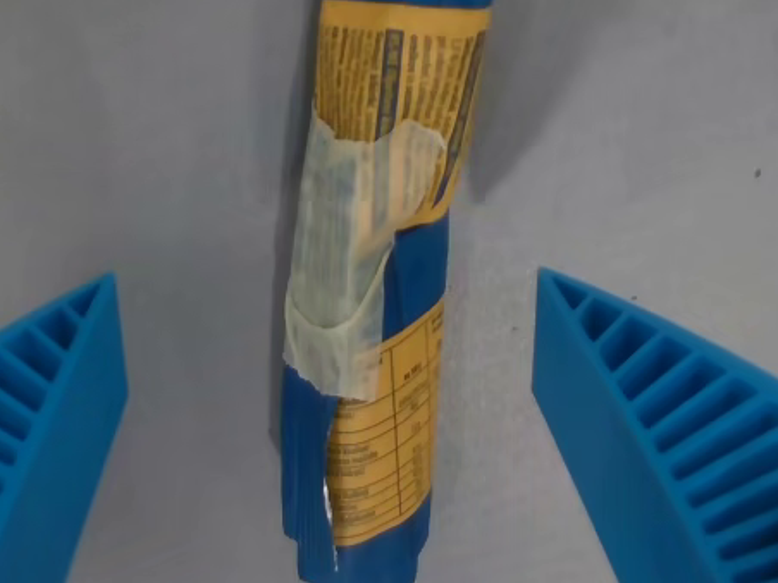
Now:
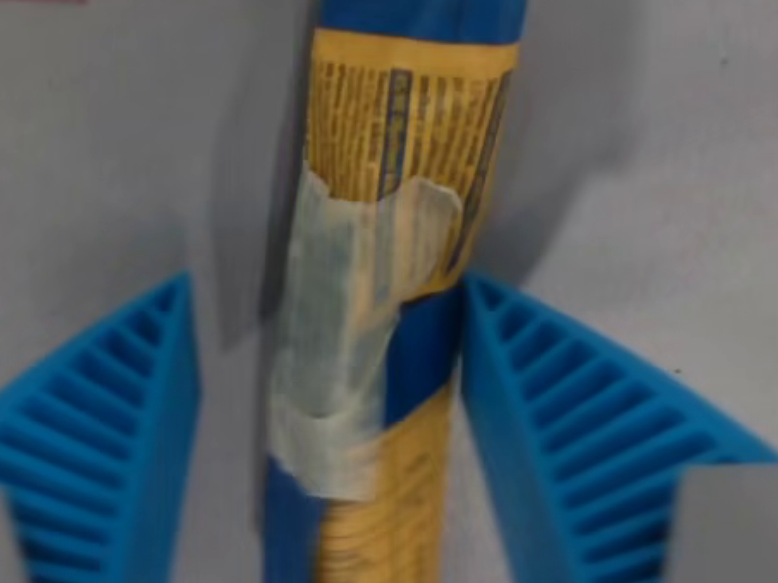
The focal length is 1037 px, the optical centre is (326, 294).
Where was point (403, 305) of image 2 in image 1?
[398, 232]
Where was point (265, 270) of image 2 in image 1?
[280, 210]
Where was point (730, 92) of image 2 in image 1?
[676, 48]
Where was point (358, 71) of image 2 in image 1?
[359, 32]
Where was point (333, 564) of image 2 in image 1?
[344, 456]
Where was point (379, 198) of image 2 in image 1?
[377, 138]
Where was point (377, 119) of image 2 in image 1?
[375, 72]
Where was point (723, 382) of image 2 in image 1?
[676, 303]
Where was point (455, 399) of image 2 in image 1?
[444, 319]
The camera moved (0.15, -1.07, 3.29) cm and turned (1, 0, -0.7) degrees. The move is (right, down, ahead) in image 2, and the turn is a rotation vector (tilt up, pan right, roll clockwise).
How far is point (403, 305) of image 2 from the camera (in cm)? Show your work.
Same point in image 1: (398, 232)
Lens distortion: small
With the camera's turn undone = (398, 232) rotated by (-1, 0, 0.7) degrees = (399, 251)
Shift in y = 251 − 305 = -54 px
Pixels from centre = 251 − 294 = -43 px
Depth = (focal length × move down − pixels from centre × move ahead) ÷ shift = (1037 × (-1.07) − (-43) × 3.29) ÷ (-54) = (-1109.59 − (-141.47)) ÷ (-54) = -968.12 ÷ (-54) = 17.9 cm
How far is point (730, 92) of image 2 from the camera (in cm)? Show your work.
Same point in image 1: (676, 48)
Lens distortion: small
With the camera's turn undone = (676, 48) rotated by (-1, 0, 0.7) degrees = (677, 71)
Shift in x = 677 − 730 = -53 px
Pixels from centre = 677 − 326 = 351 px
Depth = (focal length × move right − pixels from centre × move ahead) ÷ shift = (1037 × 0.15 − 351 × 3.29) ÷ (-53) = (155.55 − 1154.79) ÷ (-53) = -999.24 ÷ (-53) = 18.9 cm
